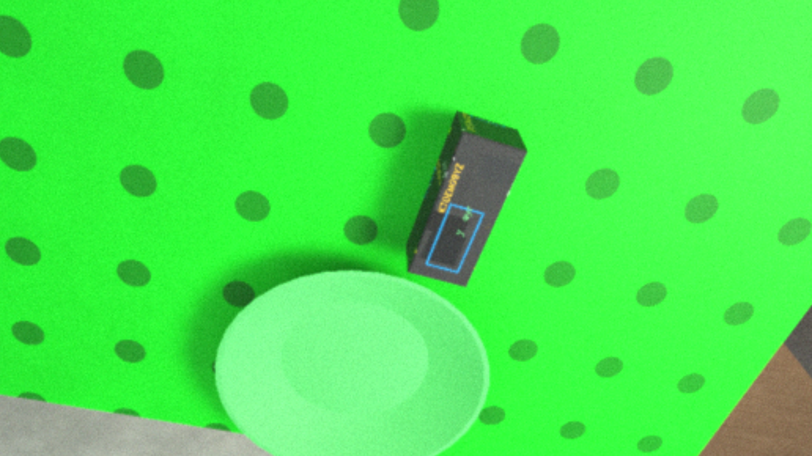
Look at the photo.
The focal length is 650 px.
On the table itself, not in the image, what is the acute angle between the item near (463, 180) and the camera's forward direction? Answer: Approximately 21°
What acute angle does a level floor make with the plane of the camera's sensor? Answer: Approximately 29°
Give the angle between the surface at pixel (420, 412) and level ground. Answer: Approximately 30°
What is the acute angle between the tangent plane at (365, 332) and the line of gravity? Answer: Approximately 90°
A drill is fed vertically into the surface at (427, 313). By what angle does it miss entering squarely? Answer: Approximately 34°
